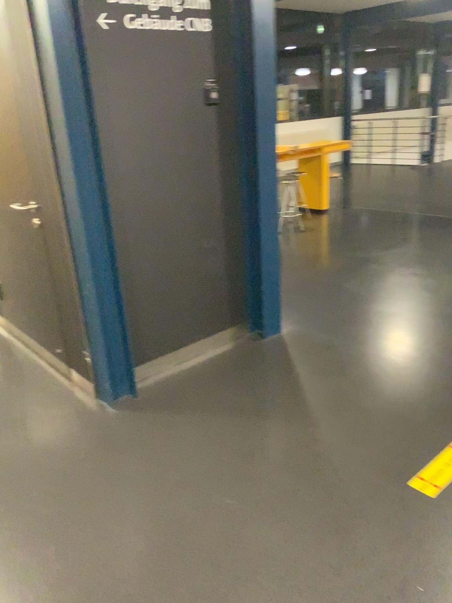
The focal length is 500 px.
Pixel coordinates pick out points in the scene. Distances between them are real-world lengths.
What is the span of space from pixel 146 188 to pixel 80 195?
1.22 feet

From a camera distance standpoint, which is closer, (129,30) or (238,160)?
(129,30)

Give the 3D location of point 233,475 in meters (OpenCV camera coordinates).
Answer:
(0.03, 0.75, 2.07)

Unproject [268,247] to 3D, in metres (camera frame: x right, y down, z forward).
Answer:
(0.27, -0.29, 3.06)

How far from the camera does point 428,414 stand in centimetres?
238

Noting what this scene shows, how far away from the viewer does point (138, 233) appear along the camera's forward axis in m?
2.60

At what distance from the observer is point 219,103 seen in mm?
2742

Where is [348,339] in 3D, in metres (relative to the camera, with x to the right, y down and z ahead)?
(0.78, 0.28, 3.18)

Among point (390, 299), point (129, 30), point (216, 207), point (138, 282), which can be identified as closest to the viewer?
point (129, 30)

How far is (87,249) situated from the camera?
2.39m

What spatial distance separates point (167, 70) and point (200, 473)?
75.2 inches

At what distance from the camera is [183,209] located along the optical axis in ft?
9.03

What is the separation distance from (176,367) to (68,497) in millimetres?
1057

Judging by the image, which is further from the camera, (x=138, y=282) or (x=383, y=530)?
(x=138, y=282)

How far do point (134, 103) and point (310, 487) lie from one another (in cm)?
190

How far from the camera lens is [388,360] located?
2.89m

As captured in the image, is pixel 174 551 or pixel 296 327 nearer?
pixel 174 551

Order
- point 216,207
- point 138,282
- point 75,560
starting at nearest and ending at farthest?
point 75,560 < point 138,282 < point 216,207

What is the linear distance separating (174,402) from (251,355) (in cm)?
64

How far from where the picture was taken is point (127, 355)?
2.61 metres

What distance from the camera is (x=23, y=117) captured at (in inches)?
100.0

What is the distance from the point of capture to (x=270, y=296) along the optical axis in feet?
10.4

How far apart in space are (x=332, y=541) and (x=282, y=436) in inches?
24.4
